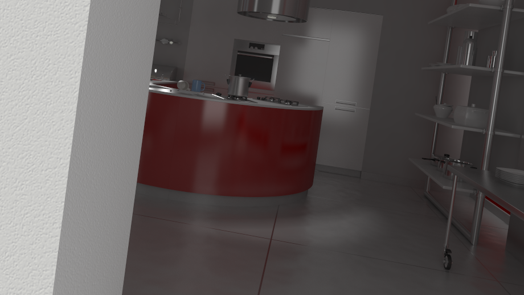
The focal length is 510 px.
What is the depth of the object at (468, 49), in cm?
441.1
